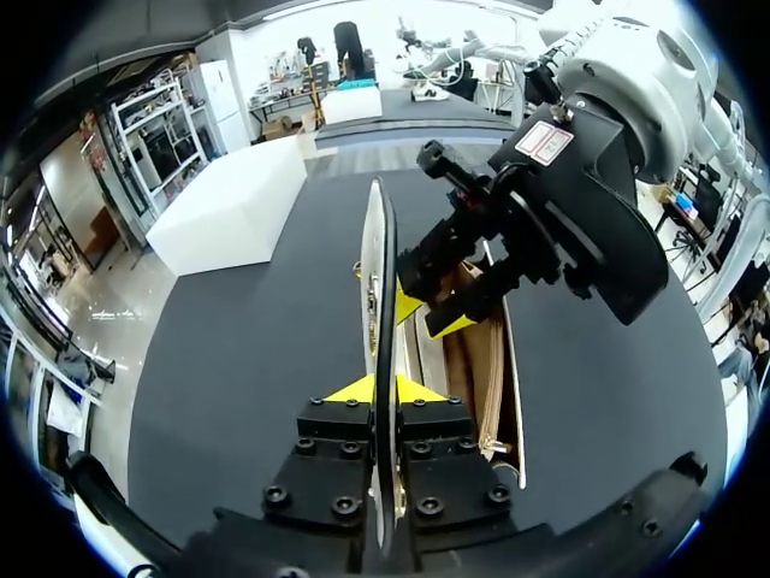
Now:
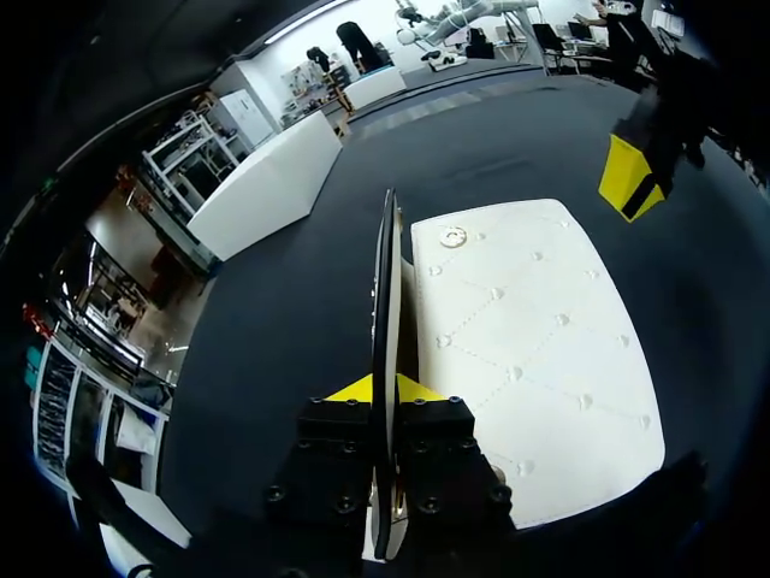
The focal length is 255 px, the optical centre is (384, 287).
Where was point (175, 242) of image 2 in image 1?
[117, 206]
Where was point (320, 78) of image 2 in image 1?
[301, 69]
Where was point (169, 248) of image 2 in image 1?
[109, 210]
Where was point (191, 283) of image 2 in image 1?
[125, 253]
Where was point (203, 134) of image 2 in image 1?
[173, 98]
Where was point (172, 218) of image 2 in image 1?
[121, 182]
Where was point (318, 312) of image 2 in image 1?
[283, 377]
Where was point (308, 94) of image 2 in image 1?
[284, 81]
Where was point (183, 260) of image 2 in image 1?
[120, 225]
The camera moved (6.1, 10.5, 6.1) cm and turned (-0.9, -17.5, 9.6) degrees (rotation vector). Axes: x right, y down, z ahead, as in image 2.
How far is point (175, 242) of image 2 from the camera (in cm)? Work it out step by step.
In image 1: (117, 206)
Lens distortion: too large to triangulate
Estimated depth ≈ 238.4 cm
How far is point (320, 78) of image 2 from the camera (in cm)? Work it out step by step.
In image 1: (301, 69)
Lens distortion: too large to triangulate
Estimated depth ≈ 391.2 cm
